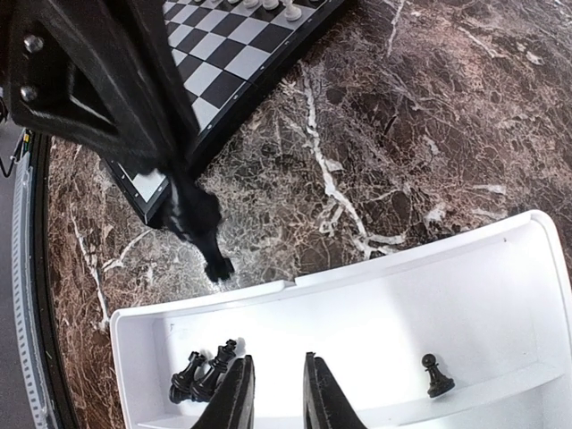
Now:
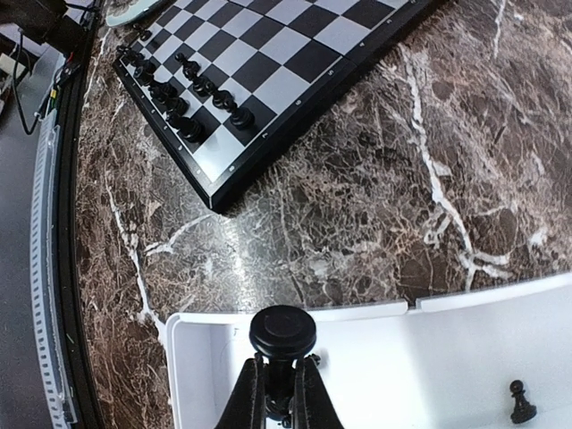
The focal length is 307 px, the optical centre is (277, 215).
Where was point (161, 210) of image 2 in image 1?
[113, 232]
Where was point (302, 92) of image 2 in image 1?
[213, 117]
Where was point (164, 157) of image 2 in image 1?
[115, 186]
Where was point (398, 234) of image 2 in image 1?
[296, 228]
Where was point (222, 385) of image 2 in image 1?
[164, 376]
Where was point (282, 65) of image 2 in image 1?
[199, 96]
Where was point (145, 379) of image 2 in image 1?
[108, 381]
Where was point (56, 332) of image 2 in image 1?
[37, 351]
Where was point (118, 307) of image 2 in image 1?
[84, 320]
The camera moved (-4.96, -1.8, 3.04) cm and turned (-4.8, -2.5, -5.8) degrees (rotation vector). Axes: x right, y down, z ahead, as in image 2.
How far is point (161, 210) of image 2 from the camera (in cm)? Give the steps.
Match in image 1: (113, 232)
Lens distortion: too large to triangulate
Depth: about 24.2 cm
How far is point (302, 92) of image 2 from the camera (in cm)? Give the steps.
Match in image 1: (213, 117)
Lens distortion: too large to triangulate
Depth: about 19.7 cm
